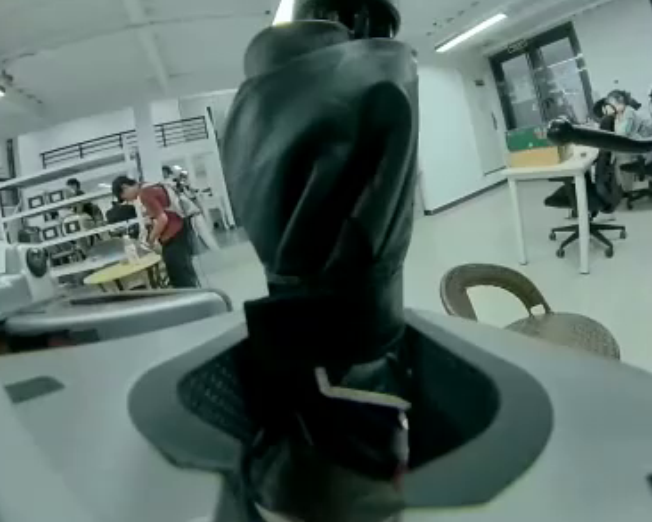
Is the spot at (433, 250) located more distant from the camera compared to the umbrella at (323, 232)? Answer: Yes.
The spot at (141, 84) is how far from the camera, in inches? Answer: About 112.2 in.
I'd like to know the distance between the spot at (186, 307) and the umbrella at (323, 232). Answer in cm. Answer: About 9.1 cm.
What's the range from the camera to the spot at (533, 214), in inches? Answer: About 100.1 in.
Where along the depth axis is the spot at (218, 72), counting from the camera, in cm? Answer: About 320.9 cm.
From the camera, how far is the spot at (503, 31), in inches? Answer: About 111.5 in.
